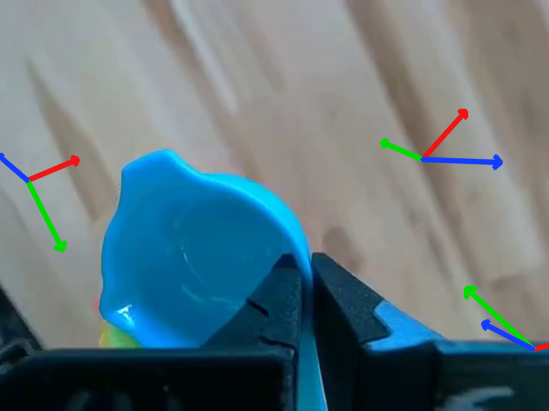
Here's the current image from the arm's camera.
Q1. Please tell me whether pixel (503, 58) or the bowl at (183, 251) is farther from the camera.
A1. Pixel (503, 58).

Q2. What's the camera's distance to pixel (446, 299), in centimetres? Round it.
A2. 24 centimeters, roughly.

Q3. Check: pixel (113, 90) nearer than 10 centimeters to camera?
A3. no

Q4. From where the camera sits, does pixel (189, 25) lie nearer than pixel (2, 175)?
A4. yes

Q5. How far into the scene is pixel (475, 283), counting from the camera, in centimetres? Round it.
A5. 23 centimeters, roughly.

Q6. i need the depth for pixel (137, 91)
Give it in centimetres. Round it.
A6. 23 centimeters from the camera.

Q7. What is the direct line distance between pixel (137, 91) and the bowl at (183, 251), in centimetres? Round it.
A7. It's about 15 centimeters.

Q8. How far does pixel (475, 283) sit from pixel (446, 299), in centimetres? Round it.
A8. They're about 2 centimeters apart.

